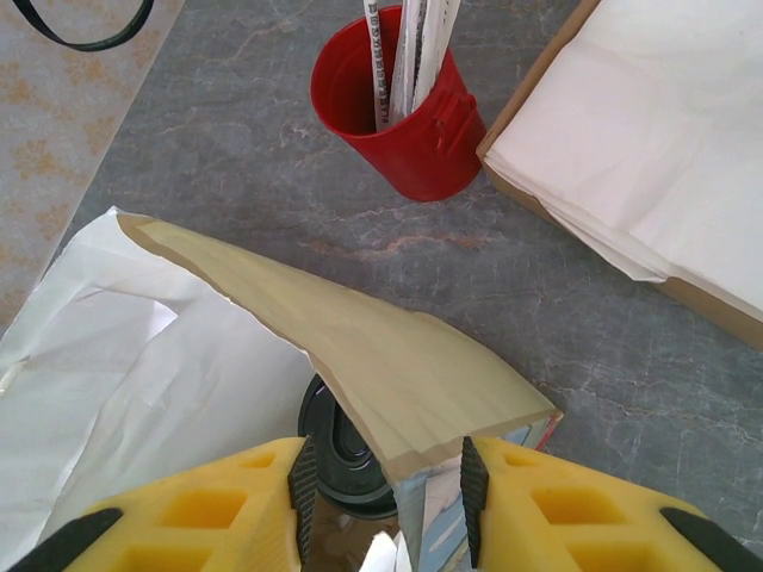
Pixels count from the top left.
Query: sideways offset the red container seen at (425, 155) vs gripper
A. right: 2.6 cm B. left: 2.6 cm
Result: A
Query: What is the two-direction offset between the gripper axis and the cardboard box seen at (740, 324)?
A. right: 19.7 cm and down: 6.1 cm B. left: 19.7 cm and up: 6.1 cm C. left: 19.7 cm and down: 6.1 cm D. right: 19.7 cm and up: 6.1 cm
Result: A
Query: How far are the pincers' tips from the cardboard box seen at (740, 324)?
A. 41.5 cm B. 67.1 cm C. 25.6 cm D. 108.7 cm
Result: C
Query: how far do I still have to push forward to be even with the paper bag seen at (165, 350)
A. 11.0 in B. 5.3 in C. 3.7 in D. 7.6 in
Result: C
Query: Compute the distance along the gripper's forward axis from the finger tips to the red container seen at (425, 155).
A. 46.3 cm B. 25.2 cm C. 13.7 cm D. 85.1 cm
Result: B
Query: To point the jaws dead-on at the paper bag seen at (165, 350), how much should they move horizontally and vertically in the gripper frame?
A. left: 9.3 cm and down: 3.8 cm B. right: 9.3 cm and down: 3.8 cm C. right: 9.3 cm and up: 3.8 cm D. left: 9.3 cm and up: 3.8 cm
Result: A
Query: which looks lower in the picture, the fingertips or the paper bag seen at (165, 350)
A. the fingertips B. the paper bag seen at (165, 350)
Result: A
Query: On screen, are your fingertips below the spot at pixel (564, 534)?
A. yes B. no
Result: B
